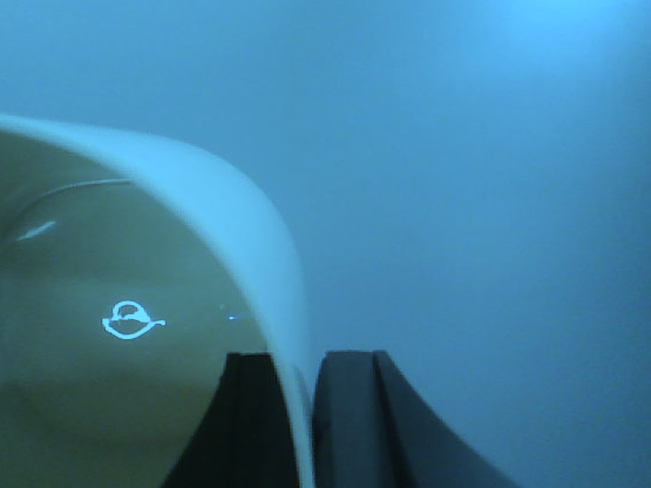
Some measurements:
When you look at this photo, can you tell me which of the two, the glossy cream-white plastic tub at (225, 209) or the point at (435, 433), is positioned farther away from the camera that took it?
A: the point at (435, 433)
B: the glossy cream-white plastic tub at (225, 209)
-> B
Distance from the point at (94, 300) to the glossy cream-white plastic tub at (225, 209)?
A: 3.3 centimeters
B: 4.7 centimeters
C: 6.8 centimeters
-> B
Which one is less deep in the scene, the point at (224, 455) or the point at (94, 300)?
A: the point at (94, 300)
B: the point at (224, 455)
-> B
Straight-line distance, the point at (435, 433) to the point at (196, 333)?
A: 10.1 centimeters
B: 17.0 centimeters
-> A
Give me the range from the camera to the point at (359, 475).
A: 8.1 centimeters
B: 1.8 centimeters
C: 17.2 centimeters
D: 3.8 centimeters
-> A
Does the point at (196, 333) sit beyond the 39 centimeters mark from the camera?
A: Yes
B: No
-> B
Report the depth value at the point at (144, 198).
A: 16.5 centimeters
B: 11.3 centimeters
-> A
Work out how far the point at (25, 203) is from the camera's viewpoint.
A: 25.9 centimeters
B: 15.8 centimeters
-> B
